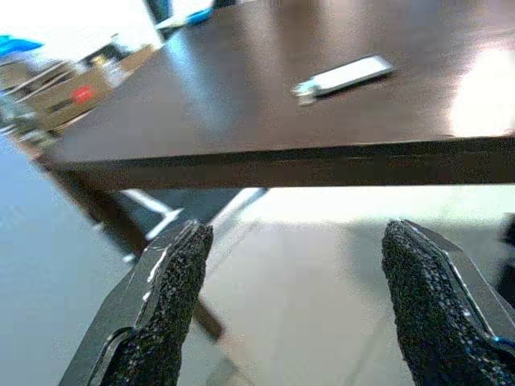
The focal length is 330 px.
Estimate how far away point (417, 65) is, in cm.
35.2
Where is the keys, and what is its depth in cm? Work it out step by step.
Position in the image: (345, 75)
Endpoints: (296, 95), (387, 61)
Span in pixels = sqrt((387 - 296)^2 + (95 - 61)^2) = 97 px
Physical span ≈ 11.1 cm
Depth = focal length * physical span / span in pixels = 330 * 11.1 / 97 = 37.8 cm
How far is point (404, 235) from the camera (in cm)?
9.8
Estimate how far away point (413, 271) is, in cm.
8.7
